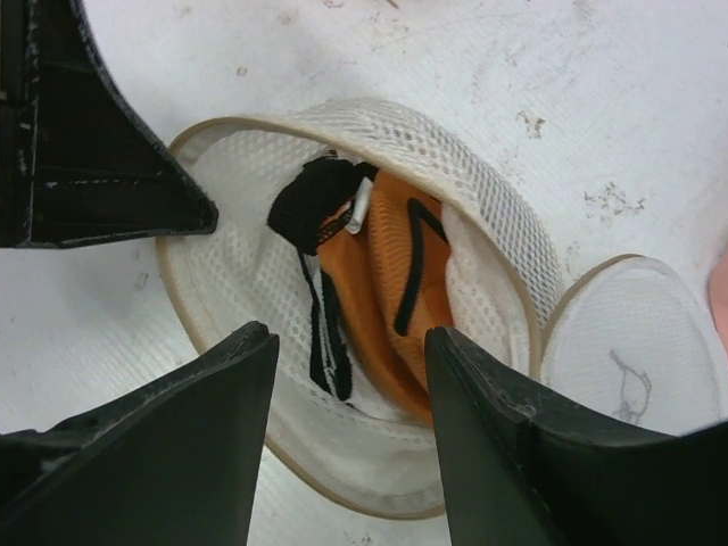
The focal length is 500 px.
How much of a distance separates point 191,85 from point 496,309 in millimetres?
238

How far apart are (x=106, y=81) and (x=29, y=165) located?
3.7 centimetres

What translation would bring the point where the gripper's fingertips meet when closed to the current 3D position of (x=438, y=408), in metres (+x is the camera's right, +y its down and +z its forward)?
(0.025, 0.019, -0.016)

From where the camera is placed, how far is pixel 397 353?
0.190 meters

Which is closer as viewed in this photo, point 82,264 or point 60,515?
point 60,515

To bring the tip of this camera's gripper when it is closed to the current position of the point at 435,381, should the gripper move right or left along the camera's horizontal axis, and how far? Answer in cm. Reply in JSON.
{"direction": "right", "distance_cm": 2.5}

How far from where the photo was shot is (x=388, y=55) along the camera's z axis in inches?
12.52

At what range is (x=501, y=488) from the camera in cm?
7.8

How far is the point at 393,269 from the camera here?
7.32 inches

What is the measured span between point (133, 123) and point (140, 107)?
14.7 cm

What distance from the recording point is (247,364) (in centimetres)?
11.5

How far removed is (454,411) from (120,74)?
0.305 metres

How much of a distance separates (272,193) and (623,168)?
0.227 meters

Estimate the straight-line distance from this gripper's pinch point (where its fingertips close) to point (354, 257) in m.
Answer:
0.049

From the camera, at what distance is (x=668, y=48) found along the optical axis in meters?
0.328

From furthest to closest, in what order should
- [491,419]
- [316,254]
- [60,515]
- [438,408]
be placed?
[316,254], [438,408], [491,419], [60,515]

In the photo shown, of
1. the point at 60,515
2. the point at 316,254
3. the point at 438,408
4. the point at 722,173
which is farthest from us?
the point at 722,173

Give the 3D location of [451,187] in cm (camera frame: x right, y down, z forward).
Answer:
(3.2, -3.2, 18.2)

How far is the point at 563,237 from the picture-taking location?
0.299 metres

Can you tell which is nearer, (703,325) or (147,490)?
(147,490)

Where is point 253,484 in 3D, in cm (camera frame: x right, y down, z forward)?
(-2.8, 5.3, 12.4)

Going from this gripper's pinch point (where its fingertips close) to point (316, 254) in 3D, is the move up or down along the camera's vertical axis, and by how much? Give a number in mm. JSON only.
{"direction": "up", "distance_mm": 25}

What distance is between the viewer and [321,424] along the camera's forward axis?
0.679 ft

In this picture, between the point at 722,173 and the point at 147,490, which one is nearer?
the point at 147,490

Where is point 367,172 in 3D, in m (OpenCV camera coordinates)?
(0.002, -0.039, 0.190)

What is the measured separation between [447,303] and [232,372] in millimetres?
109

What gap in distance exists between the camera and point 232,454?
104 millimetres
